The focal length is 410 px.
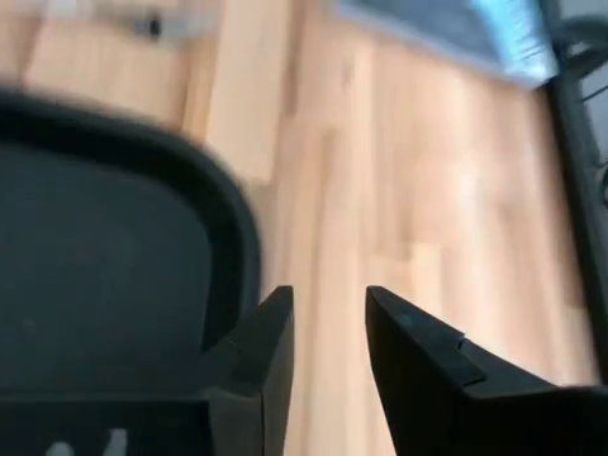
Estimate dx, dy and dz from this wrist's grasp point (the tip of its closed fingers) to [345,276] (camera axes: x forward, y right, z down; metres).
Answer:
(0.121, 0.014, 0.008)

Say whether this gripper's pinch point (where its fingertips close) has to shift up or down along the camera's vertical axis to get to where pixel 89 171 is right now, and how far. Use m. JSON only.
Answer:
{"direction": "up", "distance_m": 0.045}

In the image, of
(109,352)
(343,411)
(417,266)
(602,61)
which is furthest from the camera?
(602,61)

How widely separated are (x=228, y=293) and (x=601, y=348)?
0.904 ft

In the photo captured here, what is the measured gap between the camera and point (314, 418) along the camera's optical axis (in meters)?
0.200

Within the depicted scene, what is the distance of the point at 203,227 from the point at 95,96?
83mm

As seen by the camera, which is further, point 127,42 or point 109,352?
point 127,42

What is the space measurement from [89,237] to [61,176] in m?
0.031

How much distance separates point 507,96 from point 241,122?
238mm

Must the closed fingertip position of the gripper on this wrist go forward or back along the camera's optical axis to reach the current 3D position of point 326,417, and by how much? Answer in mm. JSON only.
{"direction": "forward", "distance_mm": 93}

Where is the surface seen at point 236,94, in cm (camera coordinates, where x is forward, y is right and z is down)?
(23.4, -3.9, -7.6)

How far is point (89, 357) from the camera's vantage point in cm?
16.7

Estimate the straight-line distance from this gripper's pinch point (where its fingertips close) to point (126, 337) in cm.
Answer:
11.1

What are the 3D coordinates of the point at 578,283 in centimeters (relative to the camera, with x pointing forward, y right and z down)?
(31.3, 20.9, 4.2)

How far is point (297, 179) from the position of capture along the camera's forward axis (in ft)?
0.770

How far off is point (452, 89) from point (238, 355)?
0.306 meters

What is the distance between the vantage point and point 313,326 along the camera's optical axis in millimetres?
213

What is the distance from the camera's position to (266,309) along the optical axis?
3.47 inches

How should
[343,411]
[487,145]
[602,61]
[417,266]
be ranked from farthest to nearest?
1. [602,61]
2. [487,145]
3. [417,266]
4. [343,411]

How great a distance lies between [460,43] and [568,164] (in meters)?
0.134

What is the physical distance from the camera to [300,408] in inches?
7.82

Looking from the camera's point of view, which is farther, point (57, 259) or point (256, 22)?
point (256, 22)

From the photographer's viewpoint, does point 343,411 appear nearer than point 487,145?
Yes

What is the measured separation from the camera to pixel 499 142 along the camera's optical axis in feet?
1.058

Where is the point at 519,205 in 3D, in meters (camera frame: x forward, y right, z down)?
(0.312, 0.164, -0.017)

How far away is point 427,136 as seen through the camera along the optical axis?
291 mm

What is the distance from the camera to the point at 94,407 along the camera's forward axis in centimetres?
3.4
